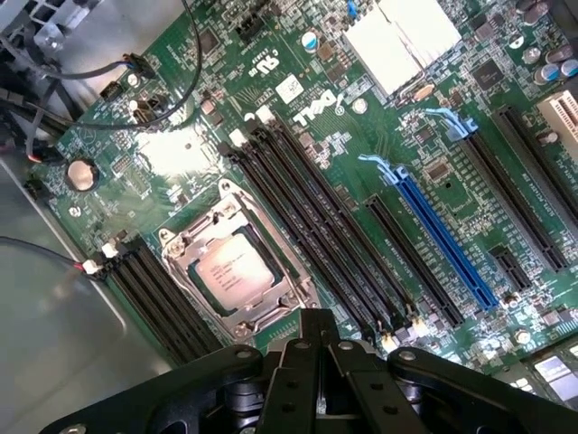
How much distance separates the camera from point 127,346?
24.4 centimetres

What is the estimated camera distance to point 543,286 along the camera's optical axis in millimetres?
199

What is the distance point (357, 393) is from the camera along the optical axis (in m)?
0.081

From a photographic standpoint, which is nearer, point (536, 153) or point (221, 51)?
point (536, 153)

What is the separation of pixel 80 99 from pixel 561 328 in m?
0.343

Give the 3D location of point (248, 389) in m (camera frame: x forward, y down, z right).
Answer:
(0.099, 0.047, -0.011)

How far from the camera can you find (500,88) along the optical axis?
0.185m

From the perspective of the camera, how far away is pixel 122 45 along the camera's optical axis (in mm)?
235

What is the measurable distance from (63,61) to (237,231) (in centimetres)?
17.3

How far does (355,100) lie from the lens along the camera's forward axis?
0.655 feet

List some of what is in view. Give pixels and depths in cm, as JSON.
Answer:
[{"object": "CPU socket", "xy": [237, 270], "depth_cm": 22.5}]

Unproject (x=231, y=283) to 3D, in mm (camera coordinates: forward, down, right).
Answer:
(228, 40, -36)

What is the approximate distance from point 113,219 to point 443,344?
0.232 m

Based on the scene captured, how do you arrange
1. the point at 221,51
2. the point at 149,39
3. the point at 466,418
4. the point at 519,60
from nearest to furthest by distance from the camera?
the point at 466,418, the point at 519,60, the point at 221,51, the point at 149,39

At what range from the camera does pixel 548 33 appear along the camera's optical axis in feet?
0.580

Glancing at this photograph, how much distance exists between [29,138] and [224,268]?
5.55 inches

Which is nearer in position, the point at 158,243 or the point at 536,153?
the point at 536,153

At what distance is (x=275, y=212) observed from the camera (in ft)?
0.706
